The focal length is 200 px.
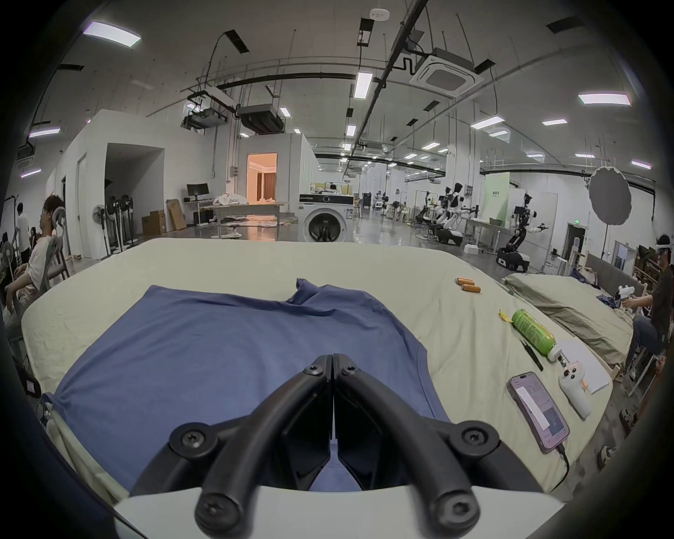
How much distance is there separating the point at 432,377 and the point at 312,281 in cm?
42.6

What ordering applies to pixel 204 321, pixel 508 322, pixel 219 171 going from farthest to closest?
pixel 219 171 → pixel 508 322 → pixel 204 321

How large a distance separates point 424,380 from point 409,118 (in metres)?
9.95

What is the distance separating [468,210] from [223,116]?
7674 millimetres

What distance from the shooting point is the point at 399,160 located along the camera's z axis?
7.50 meters

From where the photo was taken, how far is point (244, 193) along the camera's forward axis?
21.125 ft

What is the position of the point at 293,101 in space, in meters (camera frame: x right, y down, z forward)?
(-1.849, -7.078, 6.293)

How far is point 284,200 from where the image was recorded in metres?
6.62

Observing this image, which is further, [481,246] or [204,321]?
[481,246]

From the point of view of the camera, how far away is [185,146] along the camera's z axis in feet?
13.20

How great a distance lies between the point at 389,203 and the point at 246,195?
5.50 m

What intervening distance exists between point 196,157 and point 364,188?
20.872 feet

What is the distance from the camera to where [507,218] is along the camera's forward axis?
352.8 centimetres

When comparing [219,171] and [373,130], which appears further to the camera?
[373,130]

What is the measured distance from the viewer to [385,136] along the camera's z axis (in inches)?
299.48

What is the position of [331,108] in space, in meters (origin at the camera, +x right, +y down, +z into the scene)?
(-0.233, -6.933, 6.748)

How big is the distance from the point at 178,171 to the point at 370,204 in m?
6.86

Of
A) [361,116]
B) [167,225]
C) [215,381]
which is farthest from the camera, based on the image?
[361,116]

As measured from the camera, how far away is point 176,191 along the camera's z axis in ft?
13.76

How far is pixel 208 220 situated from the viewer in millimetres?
5224

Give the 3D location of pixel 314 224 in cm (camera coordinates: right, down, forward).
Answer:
(-25.6, -50.9, 217.8)

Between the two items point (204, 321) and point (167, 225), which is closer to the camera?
point (204, 321)

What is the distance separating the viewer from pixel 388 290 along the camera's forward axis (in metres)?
0.57
